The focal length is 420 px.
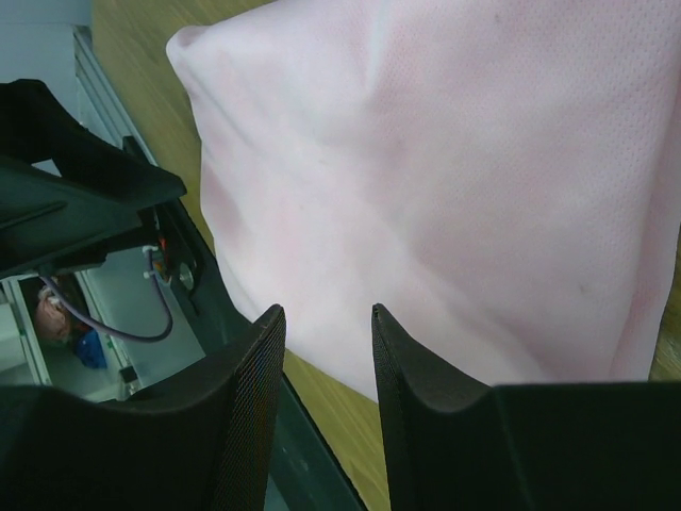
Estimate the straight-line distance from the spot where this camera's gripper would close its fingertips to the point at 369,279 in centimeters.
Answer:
5.0

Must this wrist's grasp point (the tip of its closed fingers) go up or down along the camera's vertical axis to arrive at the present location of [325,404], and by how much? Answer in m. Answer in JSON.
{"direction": "down", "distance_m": 0.090}

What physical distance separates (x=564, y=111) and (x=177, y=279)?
1.445 feet

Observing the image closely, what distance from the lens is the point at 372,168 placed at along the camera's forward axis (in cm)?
17.6

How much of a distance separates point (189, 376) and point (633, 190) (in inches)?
4.80

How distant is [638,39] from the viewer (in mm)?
100

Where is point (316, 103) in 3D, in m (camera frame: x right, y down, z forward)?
(-0.012, -0.066, 0.179)

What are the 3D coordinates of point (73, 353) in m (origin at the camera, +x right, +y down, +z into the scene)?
(-1.431, 0.510, 2.194)

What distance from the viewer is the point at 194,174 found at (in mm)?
380

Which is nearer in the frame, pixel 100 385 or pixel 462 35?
pixel 462 35

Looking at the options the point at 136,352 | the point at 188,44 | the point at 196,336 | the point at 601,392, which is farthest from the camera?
the point at 136,352

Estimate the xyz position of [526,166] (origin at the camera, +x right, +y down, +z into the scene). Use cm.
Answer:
(5.8, -2.9, 13.2)

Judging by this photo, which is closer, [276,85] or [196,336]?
[276,85]

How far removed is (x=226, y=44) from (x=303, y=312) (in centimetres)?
14.3

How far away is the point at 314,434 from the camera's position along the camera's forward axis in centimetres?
33.7

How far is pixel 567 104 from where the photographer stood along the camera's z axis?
0.119 metres

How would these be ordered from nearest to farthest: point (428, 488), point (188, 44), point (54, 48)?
1. point (428, 488)
2. point (188, 44)
3. point (54, 48)

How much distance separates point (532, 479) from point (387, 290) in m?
0.158

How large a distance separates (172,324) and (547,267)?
1.485 ft

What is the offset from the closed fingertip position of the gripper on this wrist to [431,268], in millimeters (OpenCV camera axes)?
(42, -15, 21)

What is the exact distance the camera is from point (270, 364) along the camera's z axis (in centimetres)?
11.7

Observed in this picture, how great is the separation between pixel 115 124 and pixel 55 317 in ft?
6.489

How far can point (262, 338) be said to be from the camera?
110 mm

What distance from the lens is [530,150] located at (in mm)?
130

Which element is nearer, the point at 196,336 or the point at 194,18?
the point at 194,18

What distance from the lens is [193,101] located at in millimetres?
259

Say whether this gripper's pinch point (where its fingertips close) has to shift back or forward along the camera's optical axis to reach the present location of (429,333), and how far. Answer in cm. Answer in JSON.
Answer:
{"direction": "forward", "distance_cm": 2.8}
